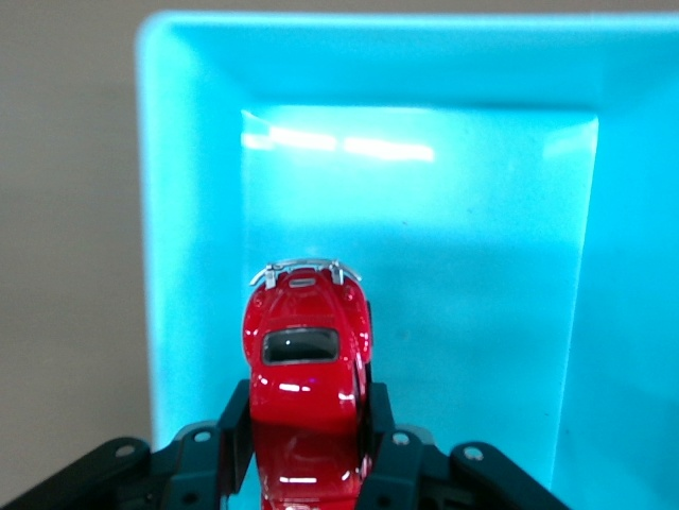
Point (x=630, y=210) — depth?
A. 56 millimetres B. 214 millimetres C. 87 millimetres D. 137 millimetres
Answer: B.
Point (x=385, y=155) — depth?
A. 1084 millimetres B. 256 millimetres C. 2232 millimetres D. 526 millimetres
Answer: B.
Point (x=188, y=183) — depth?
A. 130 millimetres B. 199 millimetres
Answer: B.
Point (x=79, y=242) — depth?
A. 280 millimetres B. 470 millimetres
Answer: A.
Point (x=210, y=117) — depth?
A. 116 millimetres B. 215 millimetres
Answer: B.
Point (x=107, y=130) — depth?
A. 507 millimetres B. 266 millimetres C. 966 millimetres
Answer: B.
